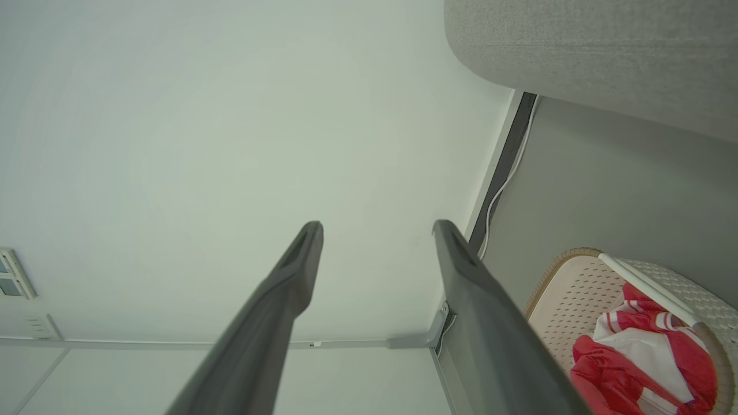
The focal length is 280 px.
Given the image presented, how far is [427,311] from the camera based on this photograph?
2.904 ft

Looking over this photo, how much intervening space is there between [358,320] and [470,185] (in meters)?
0.510

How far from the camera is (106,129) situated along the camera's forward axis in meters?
0.530

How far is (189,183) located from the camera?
602mm

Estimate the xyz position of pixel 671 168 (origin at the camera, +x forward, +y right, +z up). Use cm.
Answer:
(35.5, 38.9, 4.8)

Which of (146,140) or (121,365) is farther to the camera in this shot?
(121,365)

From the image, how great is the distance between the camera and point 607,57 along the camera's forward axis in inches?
6.51

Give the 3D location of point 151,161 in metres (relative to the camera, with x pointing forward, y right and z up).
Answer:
(0.570, -0.441, 0.089)

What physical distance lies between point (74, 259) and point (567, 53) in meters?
0.980

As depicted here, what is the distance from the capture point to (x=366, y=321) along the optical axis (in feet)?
2.853

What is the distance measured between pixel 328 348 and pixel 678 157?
88.2cm

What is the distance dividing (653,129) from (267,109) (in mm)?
618

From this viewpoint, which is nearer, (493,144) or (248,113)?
(248,113)

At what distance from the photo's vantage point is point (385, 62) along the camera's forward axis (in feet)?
1.785

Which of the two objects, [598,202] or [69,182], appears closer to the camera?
[598,202]

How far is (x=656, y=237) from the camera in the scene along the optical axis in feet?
1.219

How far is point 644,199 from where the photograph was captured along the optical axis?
38.9 centimetres

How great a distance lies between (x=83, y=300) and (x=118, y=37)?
26.00 inches

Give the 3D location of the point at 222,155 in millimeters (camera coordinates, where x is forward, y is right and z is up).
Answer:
(584, -302, 103)

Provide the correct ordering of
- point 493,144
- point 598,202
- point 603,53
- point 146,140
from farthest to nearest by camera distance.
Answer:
point 493,144 → point 146,140 → point 598,202 → point 603,53

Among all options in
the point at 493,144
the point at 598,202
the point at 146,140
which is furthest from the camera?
the point at 493,144

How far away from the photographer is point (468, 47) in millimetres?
331

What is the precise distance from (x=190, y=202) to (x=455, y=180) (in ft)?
1.981
